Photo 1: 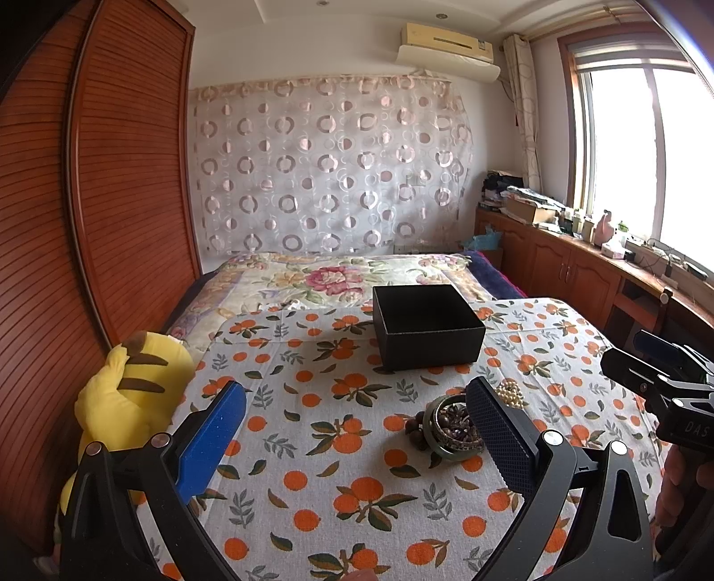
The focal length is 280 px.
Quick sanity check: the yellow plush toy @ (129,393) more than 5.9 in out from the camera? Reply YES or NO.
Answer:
YES
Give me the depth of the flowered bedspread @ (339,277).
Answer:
50.7 in
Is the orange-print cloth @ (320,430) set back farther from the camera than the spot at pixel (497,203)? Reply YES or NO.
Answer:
NO
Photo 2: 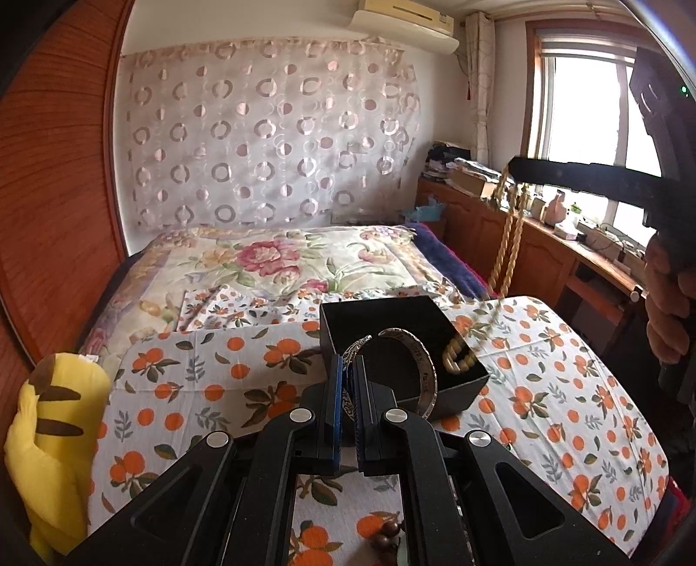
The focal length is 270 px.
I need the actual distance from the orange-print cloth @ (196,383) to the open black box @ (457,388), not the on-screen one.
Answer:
9.8 in
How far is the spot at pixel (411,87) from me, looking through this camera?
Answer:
63.6 in
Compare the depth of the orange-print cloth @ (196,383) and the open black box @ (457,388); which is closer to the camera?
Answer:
The open black box
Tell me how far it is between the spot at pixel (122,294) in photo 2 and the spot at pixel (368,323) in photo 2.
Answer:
33.3 in
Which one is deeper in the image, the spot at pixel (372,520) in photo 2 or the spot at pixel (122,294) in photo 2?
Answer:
The spot at pixel (122,294) in photo 2
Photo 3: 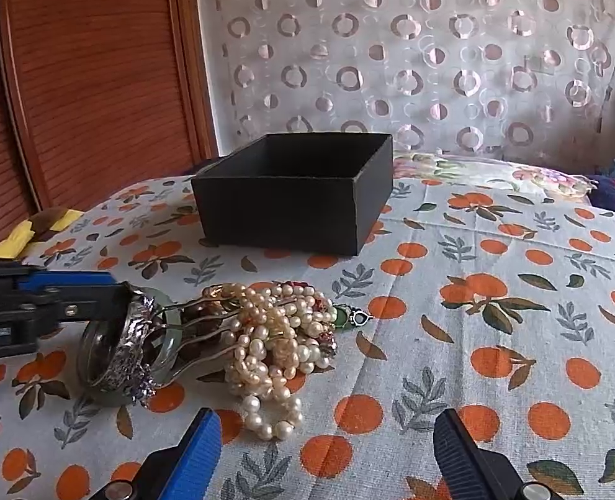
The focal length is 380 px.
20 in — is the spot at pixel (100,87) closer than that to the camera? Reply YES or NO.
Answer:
NO
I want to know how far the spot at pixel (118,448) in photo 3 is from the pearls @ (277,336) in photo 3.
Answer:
3.7 in
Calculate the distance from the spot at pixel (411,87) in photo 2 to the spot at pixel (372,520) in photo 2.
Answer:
94.6 in
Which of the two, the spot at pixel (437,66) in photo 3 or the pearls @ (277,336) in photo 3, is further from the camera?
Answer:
The spot at pixel (437,66) in photo 3
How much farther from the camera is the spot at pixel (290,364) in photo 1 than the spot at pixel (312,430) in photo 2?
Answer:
10.5 in
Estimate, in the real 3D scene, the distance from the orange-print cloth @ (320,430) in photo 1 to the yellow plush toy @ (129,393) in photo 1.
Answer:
15.2 in
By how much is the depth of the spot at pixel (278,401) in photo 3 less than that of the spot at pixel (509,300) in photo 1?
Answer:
12.8 in
